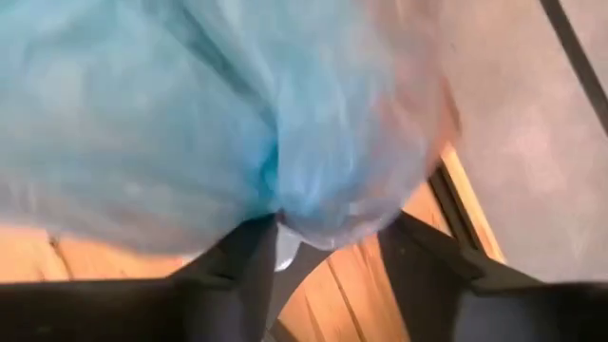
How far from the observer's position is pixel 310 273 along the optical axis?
34.0 centimetres

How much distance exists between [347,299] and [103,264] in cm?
29.0

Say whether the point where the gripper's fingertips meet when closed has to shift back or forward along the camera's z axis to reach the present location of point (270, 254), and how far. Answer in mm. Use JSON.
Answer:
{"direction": "back", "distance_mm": 22}

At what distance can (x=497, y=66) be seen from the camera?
4.165ft

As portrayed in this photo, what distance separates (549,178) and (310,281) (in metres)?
1.343

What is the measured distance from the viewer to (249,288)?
0.066 metres

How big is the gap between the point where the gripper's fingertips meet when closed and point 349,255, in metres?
0.263

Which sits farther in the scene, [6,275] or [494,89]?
[494,89]

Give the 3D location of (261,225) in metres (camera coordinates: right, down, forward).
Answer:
(-0.012, 0.016, 0.086)

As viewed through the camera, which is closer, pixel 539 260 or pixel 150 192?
pixel 150 192

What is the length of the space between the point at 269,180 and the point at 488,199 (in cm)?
138.3

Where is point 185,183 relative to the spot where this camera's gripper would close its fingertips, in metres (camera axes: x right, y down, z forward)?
(-0.054, -0.013, 0.003)

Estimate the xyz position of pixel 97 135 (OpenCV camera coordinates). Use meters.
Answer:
(-0.083, -0.014, 0.123)

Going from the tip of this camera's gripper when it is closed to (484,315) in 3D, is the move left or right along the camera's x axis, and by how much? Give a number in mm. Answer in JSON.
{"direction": "right", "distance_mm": 22}

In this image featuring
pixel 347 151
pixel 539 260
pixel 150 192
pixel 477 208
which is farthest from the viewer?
pixel 539 260

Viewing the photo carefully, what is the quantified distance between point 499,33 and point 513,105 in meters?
0.311

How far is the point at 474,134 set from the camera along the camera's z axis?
4.119ft

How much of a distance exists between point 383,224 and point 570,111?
160.0 cm

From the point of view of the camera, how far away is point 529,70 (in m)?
1.267

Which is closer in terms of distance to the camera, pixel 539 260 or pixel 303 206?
pixel 303 206

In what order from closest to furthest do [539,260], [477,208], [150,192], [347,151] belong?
1. [347,151]
2. [150,192]
3. [477,208]
4. [539,260]

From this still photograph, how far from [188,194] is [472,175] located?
1.350 metres

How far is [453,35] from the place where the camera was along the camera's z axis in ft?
4.197

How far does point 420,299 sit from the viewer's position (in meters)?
0.078

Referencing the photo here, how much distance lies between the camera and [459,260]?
6.8 centimetres

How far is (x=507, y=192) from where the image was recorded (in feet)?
4.088

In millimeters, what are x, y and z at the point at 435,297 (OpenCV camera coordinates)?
(30, 30, 71)
